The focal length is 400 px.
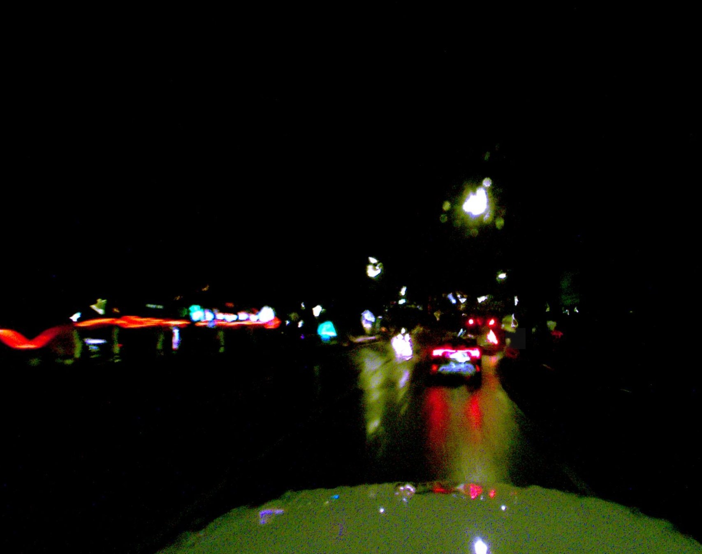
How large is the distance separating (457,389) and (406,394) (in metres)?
2.58

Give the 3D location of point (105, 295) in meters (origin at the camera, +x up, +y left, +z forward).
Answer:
(-0.80, 9.33, 17.45)

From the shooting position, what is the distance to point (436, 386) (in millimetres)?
11926

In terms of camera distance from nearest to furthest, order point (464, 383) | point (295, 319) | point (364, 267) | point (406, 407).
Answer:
point (406, 407)
point (464, 383)
point (295, 319)
point (364, 267)

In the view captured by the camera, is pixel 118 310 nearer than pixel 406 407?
No

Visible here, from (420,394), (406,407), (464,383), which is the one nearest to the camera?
(406,407)

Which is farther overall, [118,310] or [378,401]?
[118,310]

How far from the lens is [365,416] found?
24.1ft

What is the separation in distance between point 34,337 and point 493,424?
138ft

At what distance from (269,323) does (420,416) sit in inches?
1701

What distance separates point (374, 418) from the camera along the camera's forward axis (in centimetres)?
703

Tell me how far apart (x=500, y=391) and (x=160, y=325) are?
138 ft

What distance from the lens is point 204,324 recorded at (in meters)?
42.5

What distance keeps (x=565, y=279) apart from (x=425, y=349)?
15.8 ft

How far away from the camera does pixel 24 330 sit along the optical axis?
37.8 m

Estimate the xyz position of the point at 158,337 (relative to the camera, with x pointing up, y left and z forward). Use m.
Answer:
(-7.26, 22.21, 51.12)

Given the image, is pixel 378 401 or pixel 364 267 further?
pixel 364 267

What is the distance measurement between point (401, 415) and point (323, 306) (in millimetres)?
32570

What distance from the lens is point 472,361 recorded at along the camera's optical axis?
11780 millimetres

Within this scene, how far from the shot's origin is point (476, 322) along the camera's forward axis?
3506cm

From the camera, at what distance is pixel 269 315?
4990cm

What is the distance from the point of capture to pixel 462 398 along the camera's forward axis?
11.6 meters

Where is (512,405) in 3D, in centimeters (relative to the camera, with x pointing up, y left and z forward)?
(-278, -354, 812)
